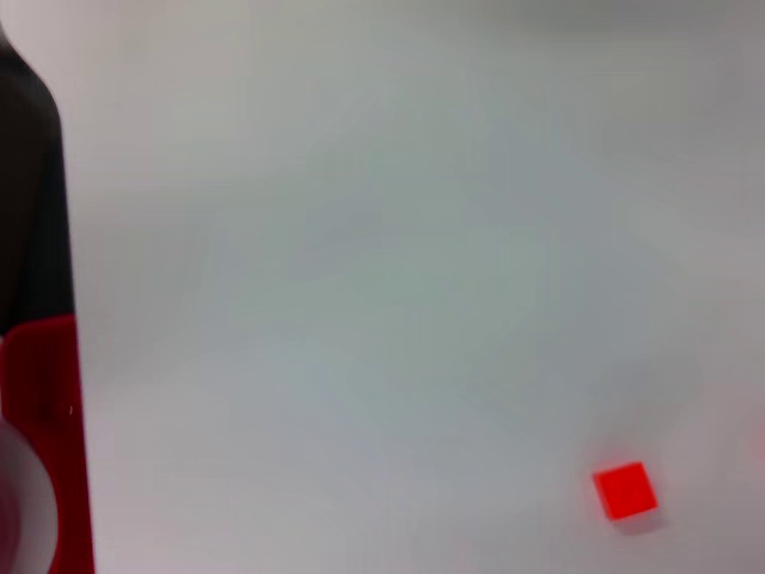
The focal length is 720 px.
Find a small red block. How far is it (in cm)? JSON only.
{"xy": [625, 490], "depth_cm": 25.5}
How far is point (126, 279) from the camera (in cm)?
29.0
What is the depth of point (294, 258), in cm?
28.8
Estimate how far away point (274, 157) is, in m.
0.30
